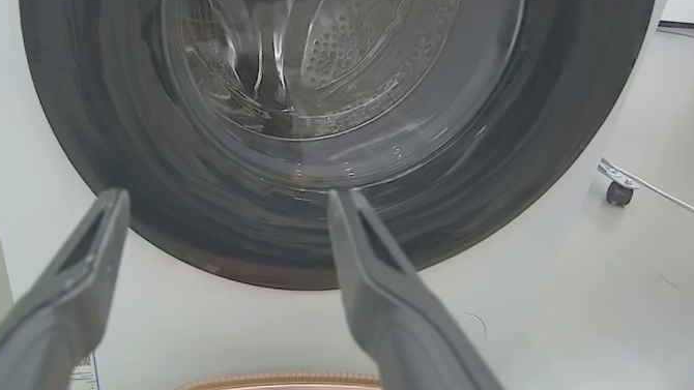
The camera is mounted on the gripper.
Question: Next: the point at (584, 239) or the point at (269, 34), which is closer to the camera?
(A) the point at (269, 34)
(B) the point at (584, 239)
Answer: A

Question: Need the farther of the point at (192, 339) and the point at (257, 45) from the camera.
(A) the point at (257, 45)
(B) the point at (192, 339)
Answer: B

Question: How far is the point at (504, 278) to the point at (528, 339)?
(A) 1014 mm
(B) 314 mm
(C) 565 mm
Answer: B

Question: Is the distance from the camera to the point at (528, 339) greater than the distance to the point at (504, 278)?
(A) Yes
(B) No
Answer: A

Question: I'd like the distance from the camera to the point at (505, 115).
(A) 956 mm
(B) 1770 mm
(C) 517 mm
Answer: C

